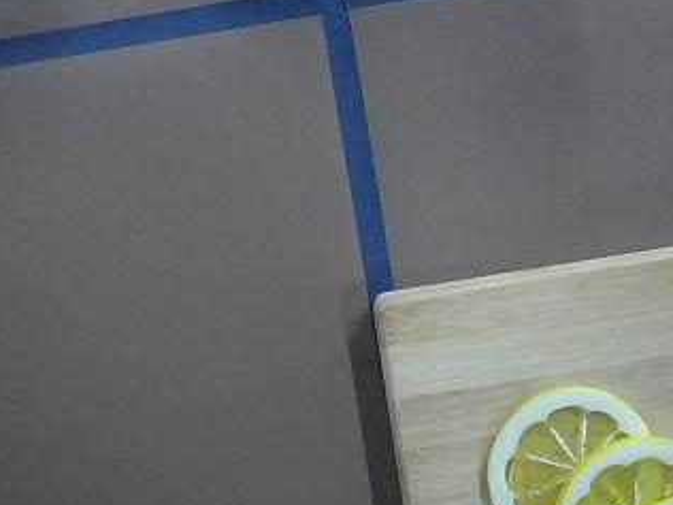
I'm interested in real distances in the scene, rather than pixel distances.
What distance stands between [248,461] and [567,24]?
19.7 cm

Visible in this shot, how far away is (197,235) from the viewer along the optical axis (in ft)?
1.188

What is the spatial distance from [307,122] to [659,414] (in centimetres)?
16.2

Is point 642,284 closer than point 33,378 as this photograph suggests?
Yes

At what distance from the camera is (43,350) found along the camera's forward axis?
1.196 feet

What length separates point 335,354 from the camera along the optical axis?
0.362m

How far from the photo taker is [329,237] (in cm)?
36.1

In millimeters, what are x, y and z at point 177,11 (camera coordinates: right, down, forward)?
(-57, -87, 359)

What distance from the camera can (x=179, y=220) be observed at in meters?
0.362

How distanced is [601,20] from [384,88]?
82 millimetres

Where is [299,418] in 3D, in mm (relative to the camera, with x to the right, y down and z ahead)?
(-14, 61, 363)

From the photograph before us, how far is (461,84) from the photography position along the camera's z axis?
358 millimetres

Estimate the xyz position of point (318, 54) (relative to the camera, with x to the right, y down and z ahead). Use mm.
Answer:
(-6, -72, 359)

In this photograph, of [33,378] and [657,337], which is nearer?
[657,337]

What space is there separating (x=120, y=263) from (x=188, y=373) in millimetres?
47

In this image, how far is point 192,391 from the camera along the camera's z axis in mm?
364

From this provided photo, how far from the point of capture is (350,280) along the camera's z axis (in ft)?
1.185

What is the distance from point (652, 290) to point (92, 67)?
0.215 meters

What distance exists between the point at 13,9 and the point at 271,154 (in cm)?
10.6

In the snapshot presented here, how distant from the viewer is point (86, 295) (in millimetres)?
364
